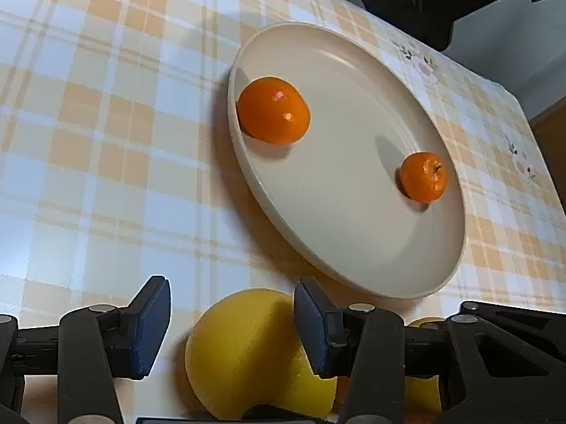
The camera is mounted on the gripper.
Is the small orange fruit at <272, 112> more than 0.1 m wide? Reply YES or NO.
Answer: NO
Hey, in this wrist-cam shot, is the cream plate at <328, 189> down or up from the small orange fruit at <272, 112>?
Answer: Down
